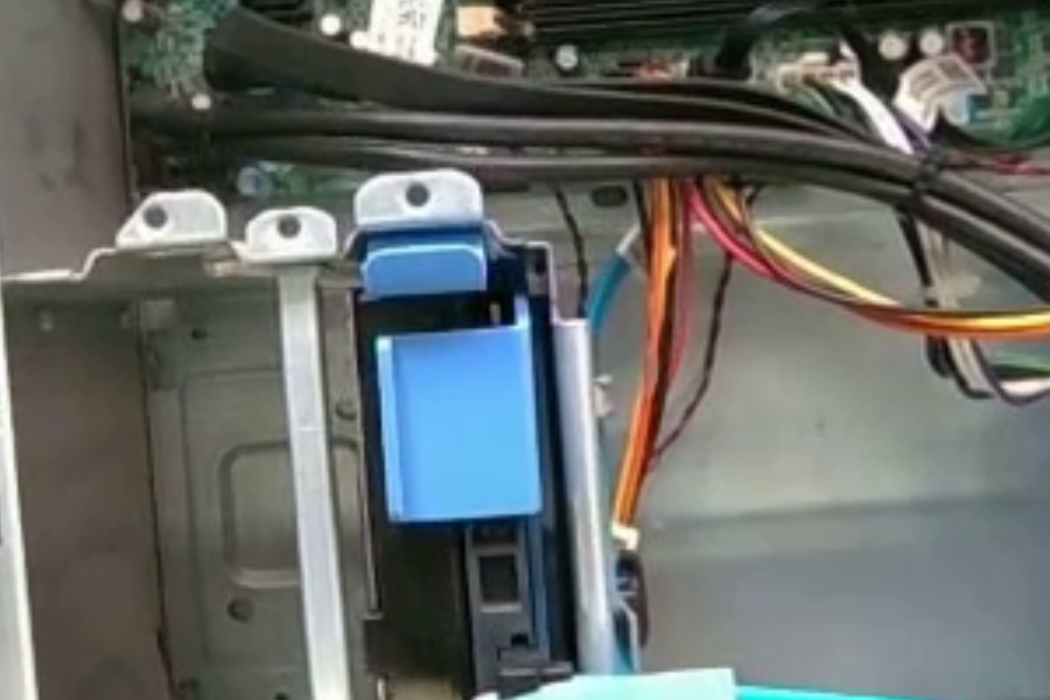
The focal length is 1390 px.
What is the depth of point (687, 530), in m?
0.351
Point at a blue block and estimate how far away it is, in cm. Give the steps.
Location: (456, 386)
Edges: (452, 335), (466, 520)
Span in pixels = √((466 − 452)² + (520 − 335)²) = 186 px
Physical span ≈ 2.6 cm
Distance = focal length × physical span ÷ span in pixels = 1390 × 2.6 ÷ 186 = 19.4 cm
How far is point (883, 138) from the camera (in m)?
0.281
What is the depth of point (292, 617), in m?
0.346
